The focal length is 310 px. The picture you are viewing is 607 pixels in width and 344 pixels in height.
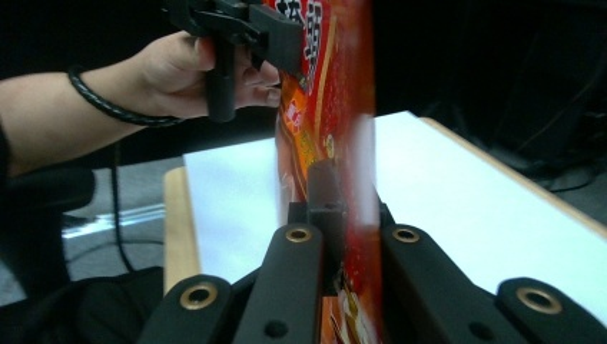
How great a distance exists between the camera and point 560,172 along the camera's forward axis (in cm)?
153.8

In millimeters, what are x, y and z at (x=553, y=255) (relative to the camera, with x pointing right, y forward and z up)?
(311, 384, -105)

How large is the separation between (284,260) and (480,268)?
390mm

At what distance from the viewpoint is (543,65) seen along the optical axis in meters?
1.248

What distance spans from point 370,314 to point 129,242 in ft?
4.690

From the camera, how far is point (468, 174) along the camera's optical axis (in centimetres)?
52.3

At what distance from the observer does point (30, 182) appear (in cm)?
42.0

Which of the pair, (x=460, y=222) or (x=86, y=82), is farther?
(x=460, y=222)

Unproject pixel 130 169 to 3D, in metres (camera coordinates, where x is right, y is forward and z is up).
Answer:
(-0.915, 1.651, 0.009)

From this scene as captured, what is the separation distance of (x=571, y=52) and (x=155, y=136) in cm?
170.0

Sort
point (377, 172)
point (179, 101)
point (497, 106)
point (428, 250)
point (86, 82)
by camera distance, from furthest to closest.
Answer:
point (497, 106)
point (377, 172)
point (86, 82)
point (179, 101)
point (428, 250)

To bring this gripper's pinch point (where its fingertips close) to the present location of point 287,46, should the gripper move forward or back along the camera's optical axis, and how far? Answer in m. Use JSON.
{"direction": "forward", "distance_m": 0.040}

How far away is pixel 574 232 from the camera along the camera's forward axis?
41.4cm

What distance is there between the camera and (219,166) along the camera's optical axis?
0.557 metres

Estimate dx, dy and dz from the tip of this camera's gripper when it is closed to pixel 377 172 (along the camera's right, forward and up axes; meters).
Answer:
(0.118, 0.421, 0.004)

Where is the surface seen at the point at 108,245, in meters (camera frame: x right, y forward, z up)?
(-0.796, 1.264, -0.304)

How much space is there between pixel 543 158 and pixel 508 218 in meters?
1.345

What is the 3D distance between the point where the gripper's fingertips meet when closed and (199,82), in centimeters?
19.7

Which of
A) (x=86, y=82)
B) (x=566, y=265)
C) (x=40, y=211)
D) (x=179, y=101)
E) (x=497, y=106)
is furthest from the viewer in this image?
(x=497, y=106)

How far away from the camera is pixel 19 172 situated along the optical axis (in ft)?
1.207

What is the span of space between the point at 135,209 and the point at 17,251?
3.478 feet

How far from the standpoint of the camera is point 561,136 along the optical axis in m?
1.383

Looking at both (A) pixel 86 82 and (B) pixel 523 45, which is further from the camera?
(B) pixel 523 45

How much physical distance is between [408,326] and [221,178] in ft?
1.612

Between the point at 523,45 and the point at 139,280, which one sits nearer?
the point at 139,280

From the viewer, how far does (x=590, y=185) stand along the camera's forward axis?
146.4 centimetres

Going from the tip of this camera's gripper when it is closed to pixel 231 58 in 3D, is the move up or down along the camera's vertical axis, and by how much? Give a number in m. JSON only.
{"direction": "up", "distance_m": 0.090}
